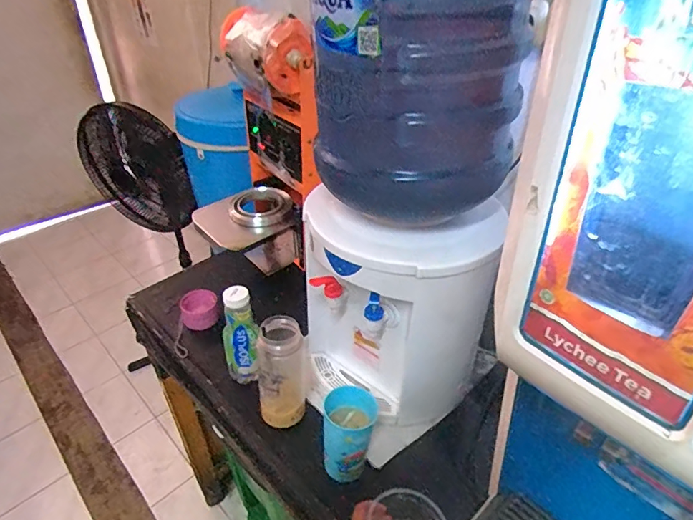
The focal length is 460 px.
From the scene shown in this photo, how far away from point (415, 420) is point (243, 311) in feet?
1.09

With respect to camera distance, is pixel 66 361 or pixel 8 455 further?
pixel 66 361

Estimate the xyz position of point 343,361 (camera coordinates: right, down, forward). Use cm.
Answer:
(-0.5, 18.0, 82.5)

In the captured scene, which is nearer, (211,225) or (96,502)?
(211,225)

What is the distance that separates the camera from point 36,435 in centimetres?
173.6

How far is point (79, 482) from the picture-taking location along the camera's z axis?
1.59m

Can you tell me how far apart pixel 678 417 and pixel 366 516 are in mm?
370

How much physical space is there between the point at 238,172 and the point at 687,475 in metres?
1.22

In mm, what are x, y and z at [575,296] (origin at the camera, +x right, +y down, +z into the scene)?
(149, 24, 303)

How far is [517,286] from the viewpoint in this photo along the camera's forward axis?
33.8 cm

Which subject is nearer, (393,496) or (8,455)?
(393,496)

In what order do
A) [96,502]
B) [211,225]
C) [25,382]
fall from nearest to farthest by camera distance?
[211,225]
[96,502]
[25,382]

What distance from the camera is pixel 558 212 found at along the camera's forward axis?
292 mm

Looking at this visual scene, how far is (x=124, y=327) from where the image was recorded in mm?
2159

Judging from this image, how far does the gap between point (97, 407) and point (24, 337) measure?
2.104 ft

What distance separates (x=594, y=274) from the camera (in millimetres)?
287

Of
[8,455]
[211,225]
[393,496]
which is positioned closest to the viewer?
[393,496]

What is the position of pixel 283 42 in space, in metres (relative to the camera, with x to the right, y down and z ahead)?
(-0.099, -0.342, 0.717)

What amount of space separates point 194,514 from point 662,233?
160.9 centimetres

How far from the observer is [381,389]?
2.567ft

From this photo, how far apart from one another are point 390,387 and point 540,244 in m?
0.50

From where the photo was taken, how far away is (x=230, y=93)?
1.23m

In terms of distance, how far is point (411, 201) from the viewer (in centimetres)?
58.9
